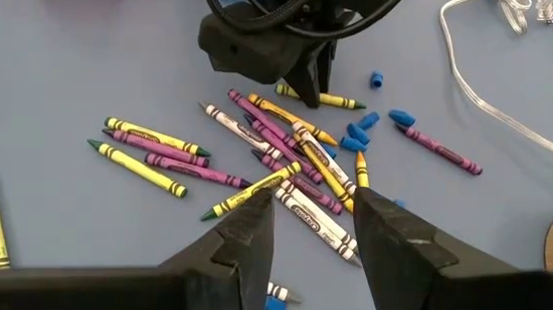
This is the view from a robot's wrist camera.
Determine the additional camera distance of the spot at [465, 24] over the spot at [39, 72]. Tell me briefly. -> 10.6 cm.
Let me know the depth of the spot at [53, 158]. Answer in a sentence. -> It's 26.3 cm away.
Distance from camera: which is greater, the spot at [150, 26] or the spot at [333, 242]? Answer in a sentence. -> The spot at [150, 26] is the more distant one.
Report the depth value at the spot at [414, 186]. Answer in a sentence. -> It's roughly 29.4 cm from the lens.
Can you tell how far the spot at [69, 136] is from the camera? Tell me briefly. -> Depth: 27.3 cm.
What's the 3D distance the spot at [39, 72] to the spot at [69, 136]? Tell me briefly. -> Estimated: 7.6 cm.
